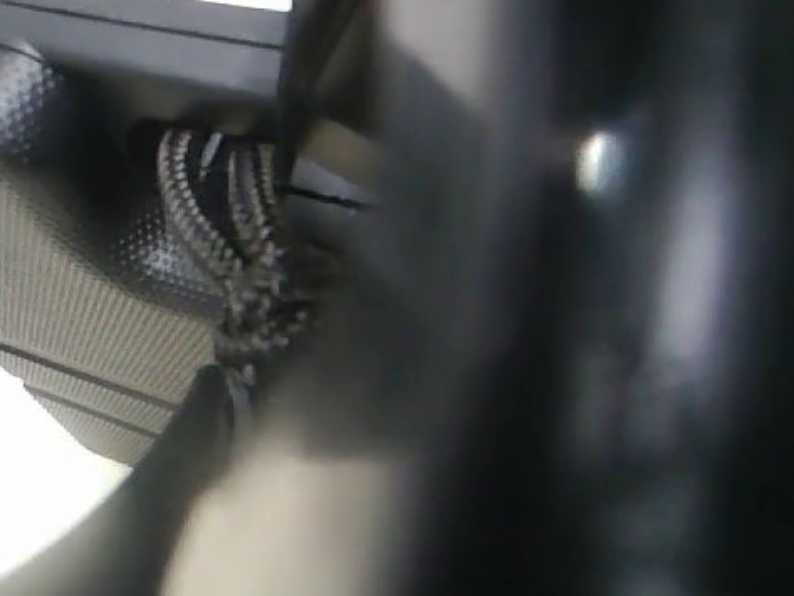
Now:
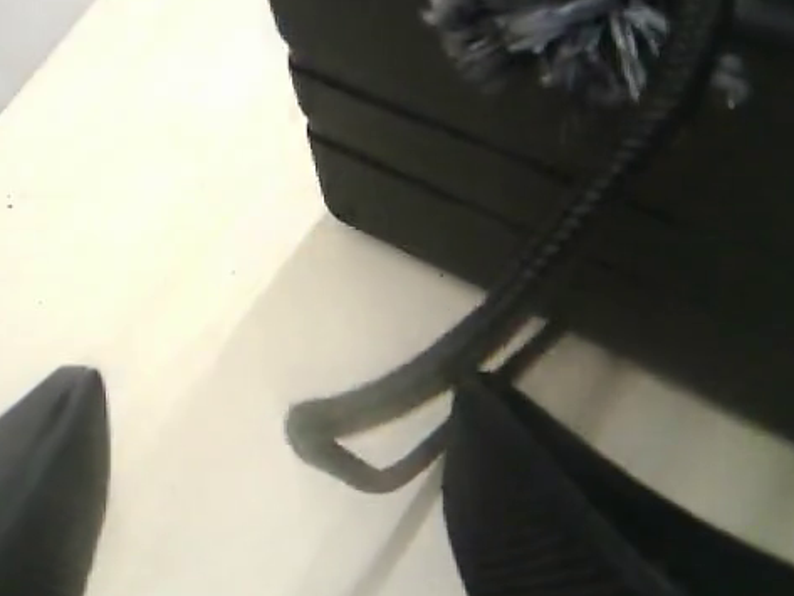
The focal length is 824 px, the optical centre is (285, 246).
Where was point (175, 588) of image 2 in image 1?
out of view
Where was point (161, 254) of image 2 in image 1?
out of view
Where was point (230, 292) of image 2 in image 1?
[0, 553]
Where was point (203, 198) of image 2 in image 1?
out of view
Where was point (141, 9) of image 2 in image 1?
out of view
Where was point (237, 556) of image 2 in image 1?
out of view
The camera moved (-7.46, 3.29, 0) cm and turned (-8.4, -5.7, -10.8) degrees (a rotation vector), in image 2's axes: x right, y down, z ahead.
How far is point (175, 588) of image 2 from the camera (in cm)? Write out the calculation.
Match in image 1: out of view, so can't triangulate
Depth by eye ≈ 31.0 cm
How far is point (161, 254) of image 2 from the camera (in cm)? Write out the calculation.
Match in image 1: out of view, so can't triangulate
Depth by eye ≈ 38.6 cm
